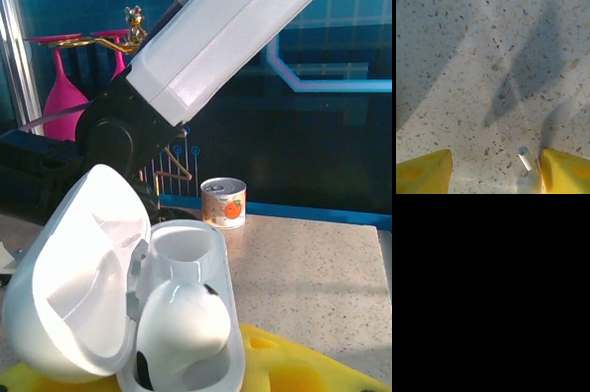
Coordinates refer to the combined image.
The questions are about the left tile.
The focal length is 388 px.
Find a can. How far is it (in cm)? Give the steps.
Pixel: (222, 202)
Opposite edges: (224, 177), (224, 229)
Apparent size = 229 - 177 = 52 px
Real size: about 8.9 cm
Distance from the camera = focal length * real size / apparent size = 388 * 8.9 / 52 = 66.4 cm
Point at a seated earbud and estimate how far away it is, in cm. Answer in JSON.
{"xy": [181, 321], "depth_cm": 6.0}
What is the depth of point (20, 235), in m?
0.663
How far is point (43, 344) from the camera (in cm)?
5.0
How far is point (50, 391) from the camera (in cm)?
6.3
